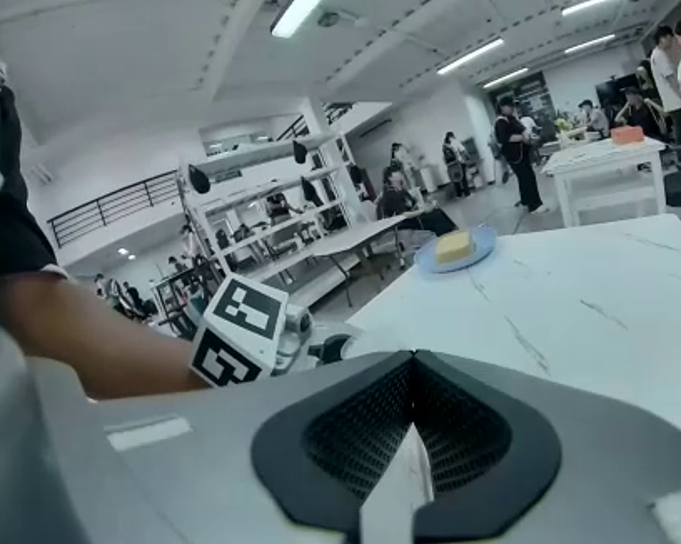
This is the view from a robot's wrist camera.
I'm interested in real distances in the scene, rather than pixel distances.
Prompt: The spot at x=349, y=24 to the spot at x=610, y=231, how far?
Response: It's about 3.33 metres.

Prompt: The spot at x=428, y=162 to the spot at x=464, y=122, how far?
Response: It's about 1.13 metres.

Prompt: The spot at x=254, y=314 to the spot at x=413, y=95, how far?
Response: It's about 5.69 metres.

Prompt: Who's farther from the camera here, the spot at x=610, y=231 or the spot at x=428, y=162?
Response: The spot at x=428, y=162 is the more distant one.

